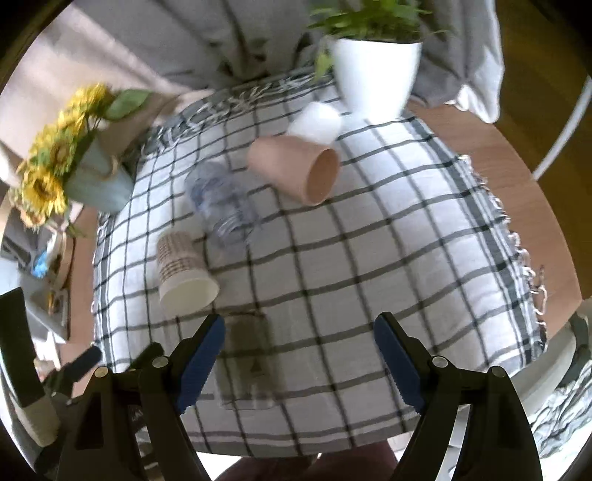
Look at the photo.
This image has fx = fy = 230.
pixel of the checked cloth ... column 389, row 251
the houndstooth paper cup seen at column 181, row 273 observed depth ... 23 cm
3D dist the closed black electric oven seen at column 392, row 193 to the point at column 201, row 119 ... Closed black electric oven not found
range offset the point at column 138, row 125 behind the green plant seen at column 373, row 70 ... 15 cm
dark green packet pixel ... Can't see any dark green packet
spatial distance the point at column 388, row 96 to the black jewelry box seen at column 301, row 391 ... Not found
